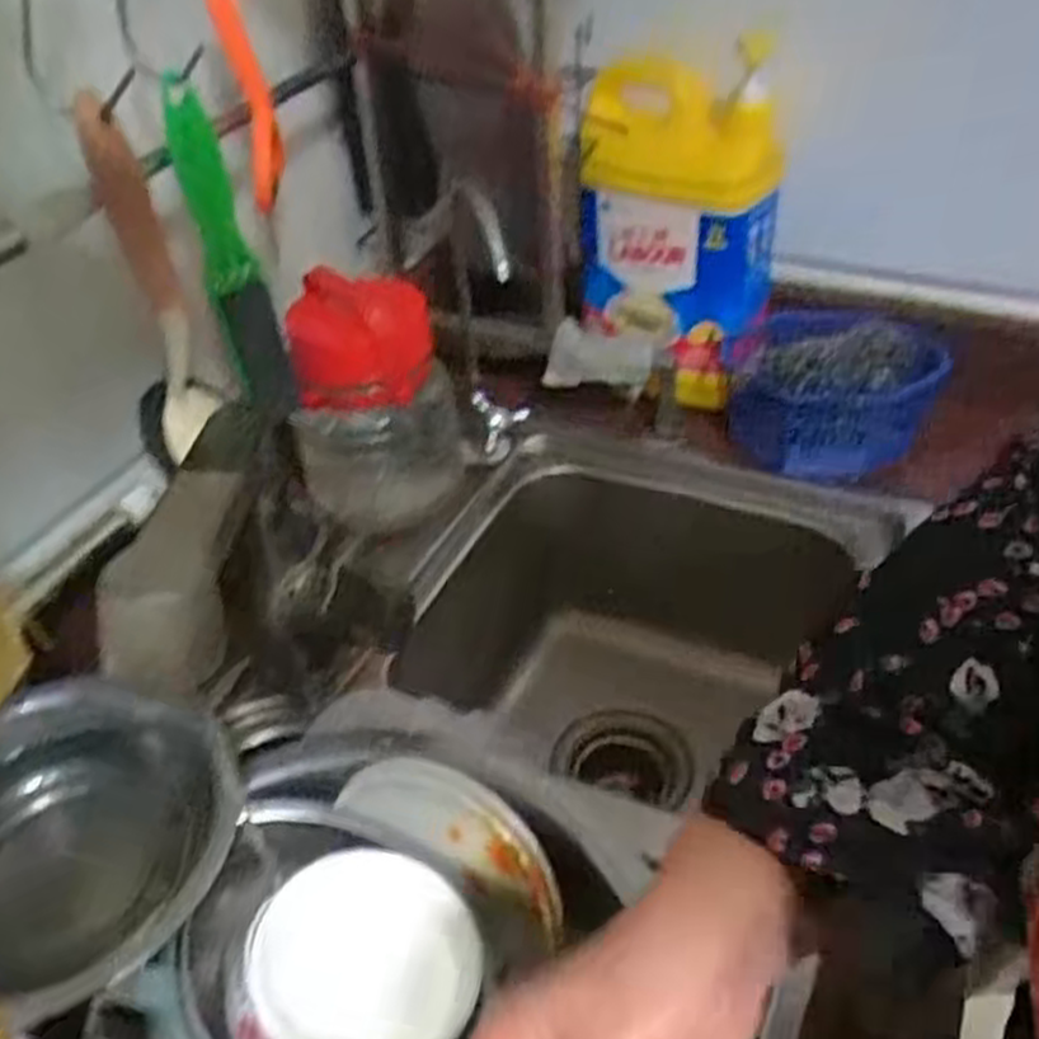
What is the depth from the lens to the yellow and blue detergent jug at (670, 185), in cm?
78.1
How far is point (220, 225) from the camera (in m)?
0.598
